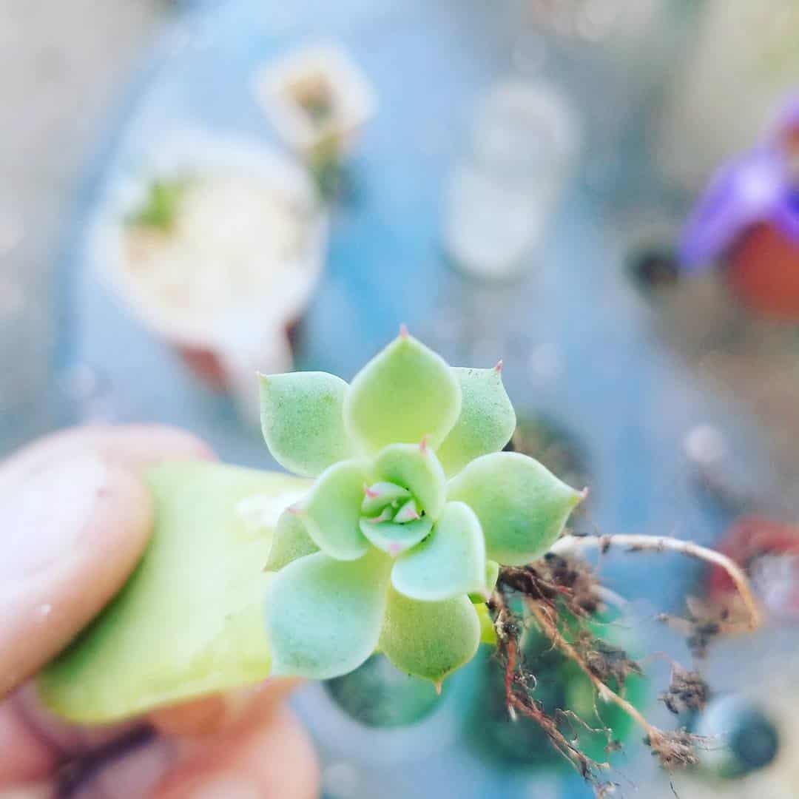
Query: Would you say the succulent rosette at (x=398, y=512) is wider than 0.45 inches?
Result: Yep
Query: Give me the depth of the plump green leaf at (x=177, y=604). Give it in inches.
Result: 4.6 inches
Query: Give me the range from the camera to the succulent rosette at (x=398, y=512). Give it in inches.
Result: 4.0 inches
